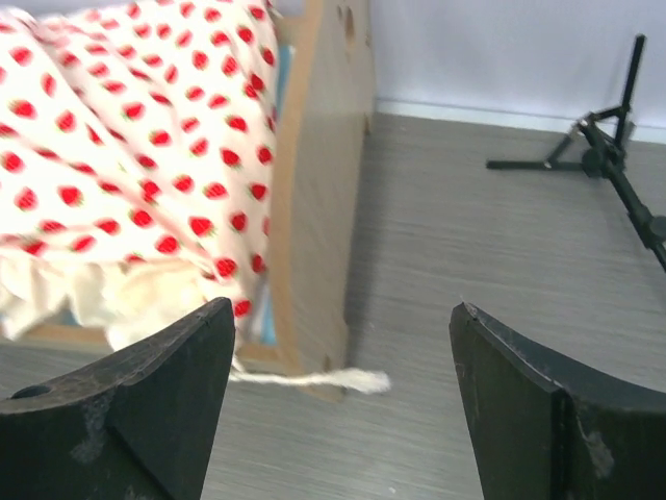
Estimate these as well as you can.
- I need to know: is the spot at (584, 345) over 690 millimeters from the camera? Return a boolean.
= false
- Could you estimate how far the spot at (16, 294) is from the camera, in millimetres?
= 369
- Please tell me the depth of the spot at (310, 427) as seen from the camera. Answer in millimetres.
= 432
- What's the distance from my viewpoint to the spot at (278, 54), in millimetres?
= 454
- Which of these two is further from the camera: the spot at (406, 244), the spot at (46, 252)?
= spot at (406, 244)
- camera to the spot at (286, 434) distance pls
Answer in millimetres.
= 433
